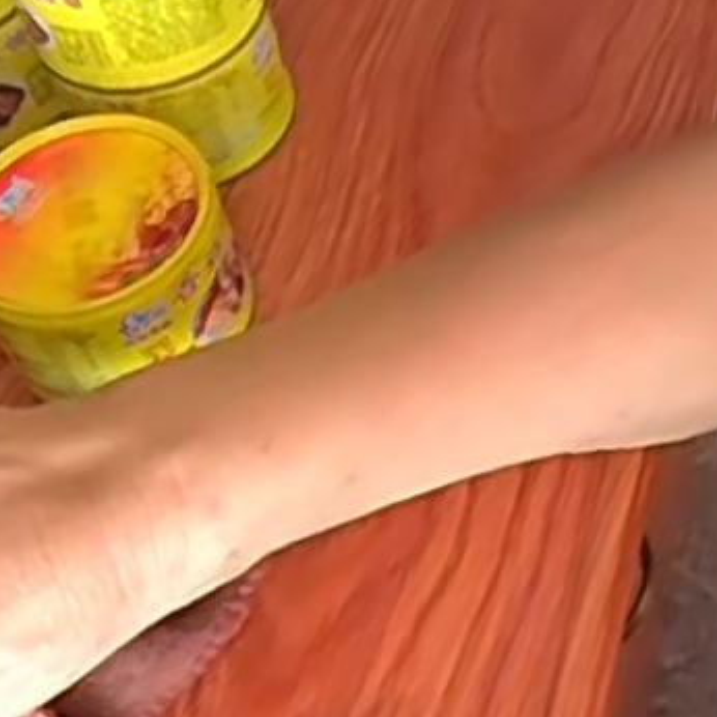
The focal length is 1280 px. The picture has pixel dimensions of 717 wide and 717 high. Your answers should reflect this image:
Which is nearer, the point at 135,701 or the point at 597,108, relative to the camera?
the point at 135,701

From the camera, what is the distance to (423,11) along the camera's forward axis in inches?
18.20

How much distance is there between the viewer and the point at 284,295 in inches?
15.59

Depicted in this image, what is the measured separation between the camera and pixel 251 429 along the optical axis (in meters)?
0.280

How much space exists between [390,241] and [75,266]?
0.100 m

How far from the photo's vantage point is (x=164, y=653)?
12.49 inches

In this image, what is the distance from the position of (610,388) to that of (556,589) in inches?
2.15

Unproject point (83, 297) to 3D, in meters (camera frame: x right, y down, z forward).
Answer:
(-0.072, -0.016, 0.344)

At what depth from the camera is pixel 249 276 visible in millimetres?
392

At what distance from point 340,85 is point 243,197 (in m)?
0.056

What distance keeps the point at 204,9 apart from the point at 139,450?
156 millimetres

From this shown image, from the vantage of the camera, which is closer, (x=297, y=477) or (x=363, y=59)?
(x=297, y=477)

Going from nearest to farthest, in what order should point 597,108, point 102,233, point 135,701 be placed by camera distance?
point 135,701 < point 102,233 < point 597,108

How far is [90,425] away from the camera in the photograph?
0.279 meters

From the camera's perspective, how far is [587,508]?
0.338 meters

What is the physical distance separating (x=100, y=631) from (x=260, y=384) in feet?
0.198

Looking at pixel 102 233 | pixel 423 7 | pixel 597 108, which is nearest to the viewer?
pixel 102 233

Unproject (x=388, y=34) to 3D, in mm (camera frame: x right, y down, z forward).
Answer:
(11, -118, 458)

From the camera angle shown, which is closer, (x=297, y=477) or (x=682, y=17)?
(x=297, y=477)

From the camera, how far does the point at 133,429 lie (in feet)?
0.915

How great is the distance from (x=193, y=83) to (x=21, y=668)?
0.644 ft

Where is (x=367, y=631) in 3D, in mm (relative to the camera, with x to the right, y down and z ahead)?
(3, 68, 329)

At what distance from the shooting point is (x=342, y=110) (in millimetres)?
438
